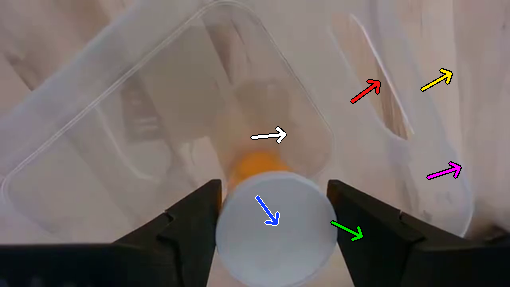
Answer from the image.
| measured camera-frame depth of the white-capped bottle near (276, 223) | 9.3 centimeters |
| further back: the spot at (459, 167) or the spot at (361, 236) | The spot at (459, 167) |
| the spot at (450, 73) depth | 17.2 centimeters |
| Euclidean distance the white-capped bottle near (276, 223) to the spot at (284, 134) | 7.7 centimeters |
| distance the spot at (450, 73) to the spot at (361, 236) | 15.6 centimeters |
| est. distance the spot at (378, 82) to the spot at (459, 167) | 10.8 centimeters |
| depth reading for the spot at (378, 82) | 16.4 centimeters |
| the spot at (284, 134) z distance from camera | 16.1 centimeters |
